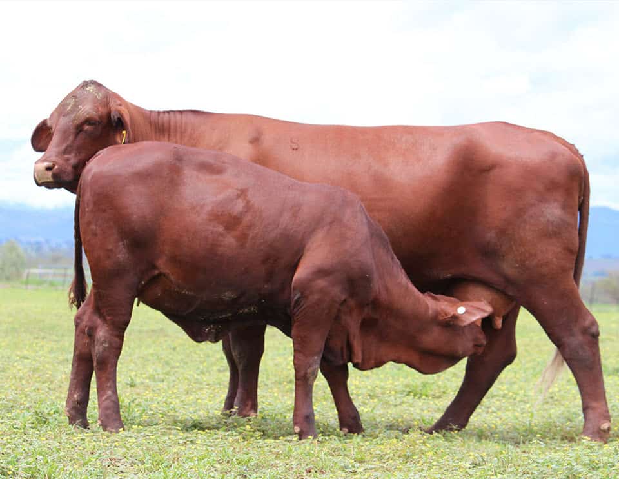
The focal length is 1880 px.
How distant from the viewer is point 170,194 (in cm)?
1561

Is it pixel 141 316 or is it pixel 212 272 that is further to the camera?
pixel 141 316

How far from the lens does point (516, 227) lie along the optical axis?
17.7m

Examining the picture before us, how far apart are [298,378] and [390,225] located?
2.37m

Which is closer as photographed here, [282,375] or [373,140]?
[373,140]

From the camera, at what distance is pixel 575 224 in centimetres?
1813

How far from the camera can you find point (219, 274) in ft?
51.1

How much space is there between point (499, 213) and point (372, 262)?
6.86ft

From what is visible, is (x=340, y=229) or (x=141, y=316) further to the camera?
(x=141, y=316)

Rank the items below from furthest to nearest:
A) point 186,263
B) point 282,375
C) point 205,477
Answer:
point 282,375 → point 186,263 → point 205,477

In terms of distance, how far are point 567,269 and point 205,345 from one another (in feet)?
72.2

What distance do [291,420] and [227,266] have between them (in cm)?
305

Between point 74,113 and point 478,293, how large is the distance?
4237 millimetres

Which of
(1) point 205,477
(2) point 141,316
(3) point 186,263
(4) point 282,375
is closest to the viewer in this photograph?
(1) point 205,477

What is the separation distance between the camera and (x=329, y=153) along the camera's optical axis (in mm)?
17949

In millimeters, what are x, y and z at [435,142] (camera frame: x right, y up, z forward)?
(1217, 934, 18162)

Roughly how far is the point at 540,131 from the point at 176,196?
195 inches

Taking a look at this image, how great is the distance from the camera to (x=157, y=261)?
15.6m

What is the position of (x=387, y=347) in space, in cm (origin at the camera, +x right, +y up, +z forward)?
(70, -98, 1699)

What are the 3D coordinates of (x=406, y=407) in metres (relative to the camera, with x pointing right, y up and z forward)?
(1.22, -2.10, 23.56)

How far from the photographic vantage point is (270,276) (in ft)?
51.9

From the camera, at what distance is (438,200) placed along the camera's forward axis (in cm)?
1778

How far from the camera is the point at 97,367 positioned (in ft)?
51.6
